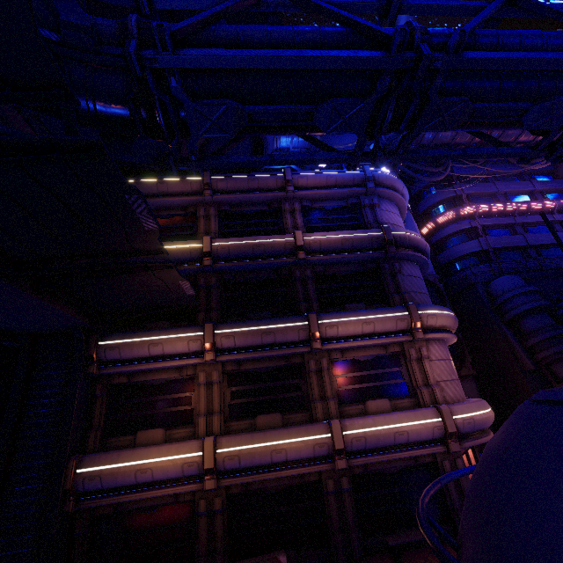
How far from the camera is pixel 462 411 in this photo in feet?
39.9

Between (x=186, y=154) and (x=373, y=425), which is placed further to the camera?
(x=186, y=154)

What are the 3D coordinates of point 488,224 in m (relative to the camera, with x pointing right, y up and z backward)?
(23.39, 6.41, -31.78)

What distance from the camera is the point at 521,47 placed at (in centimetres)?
556

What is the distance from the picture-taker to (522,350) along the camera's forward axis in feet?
65.6

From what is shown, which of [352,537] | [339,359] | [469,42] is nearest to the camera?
[469,42]

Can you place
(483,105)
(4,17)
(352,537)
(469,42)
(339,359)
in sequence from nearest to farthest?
(4,17) < (469,42) < (483,105) < (352,537) < (339,359)

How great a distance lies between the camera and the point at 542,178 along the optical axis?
1435 inches

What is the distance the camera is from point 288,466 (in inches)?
440

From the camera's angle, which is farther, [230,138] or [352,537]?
[230,138]

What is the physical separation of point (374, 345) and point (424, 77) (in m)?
10.9

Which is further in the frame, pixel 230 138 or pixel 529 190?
pixel 529 190

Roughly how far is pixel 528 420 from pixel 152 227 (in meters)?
8.20

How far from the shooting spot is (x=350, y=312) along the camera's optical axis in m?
13.7

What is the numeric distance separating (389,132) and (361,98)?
1.65 metres

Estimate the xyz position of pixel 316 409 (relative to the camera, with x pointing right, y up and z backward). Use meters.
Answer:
(1.52, -5.61, -12.33)

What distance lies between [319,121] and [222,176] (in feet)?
38.7

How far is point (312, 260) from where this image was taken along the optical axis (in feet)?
49.7

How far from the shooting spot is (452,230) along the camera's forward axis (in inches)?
1281

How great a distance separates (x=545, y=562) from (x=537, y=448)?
1.07 metres

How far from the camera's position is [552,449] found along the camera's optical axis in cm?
298

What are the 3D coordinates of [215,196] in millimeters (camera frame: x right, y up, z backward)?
(-3823, 4952, -16422)

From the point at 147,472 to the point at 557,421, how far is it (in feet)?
40.0
